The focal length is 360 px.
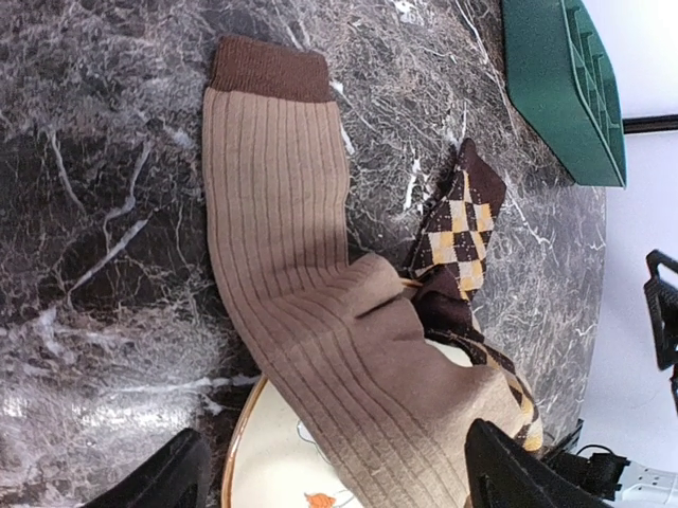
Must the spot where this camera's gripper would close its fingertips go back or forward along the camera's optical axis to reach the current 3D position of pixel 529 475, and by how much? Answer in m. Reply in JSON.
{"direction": "back", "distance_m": 0.033}

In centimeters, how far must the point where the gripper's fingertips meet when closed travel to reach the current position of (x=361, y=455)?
3.6

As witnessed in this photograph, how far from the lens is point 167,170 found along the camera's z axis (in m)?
0.147

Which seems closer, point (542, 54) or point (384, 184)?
point (384, 184)

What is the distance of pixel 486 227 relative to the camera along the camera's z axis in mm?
289

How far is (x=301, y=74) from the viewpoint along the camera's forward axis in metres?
0.177

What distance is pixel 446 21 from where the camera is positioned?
0.267 metres

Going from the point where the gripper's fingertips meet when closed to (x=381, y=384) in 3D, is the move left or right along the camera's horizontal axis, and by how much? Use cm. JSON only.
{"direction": "right", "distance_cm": 1.9}

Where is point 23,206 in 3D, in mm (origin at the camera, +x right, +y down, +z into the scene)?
(-123, -20, 109)

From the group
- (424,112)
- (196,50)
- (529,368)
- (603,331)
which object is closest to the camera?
(196,50)

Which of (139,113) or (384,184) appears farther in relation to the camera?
(384,184)

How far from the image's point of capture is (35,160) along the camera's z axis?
0.363ft

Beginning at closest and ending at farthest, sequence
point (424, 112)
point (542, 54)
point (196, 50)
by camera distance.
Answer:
point (196, 50), point (424, 112), point (542, 54)

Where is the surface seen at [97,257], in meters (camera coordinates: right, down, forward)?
(-0.096, 0.001, 0.130)

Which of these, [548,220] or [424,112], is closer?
[424,112]

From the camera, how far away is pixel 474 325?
0.240 m

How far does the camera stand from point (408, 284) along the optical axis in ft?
0.650

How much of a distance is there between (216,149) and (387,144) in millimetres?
114

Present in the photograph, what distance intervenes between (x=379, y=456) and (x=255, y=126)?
0.496 ft

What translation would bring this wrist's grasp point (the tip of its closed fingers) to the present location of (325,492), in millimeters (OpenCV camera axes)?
(-5, 94, 101)

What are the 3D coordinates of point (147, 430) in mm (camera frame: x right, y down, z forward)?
(-85, 81, 142)

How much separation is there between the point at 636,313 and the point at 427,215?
73.9 cm

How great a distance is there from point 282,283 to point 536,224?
13.08 inches

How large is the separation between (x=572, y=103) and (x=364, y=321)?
12.09 inches

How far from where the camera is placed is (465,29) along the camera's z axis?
28.5 centimetres

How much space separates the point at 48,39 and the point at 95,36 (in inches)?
0.90

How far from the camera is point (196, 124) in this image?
15.3cm
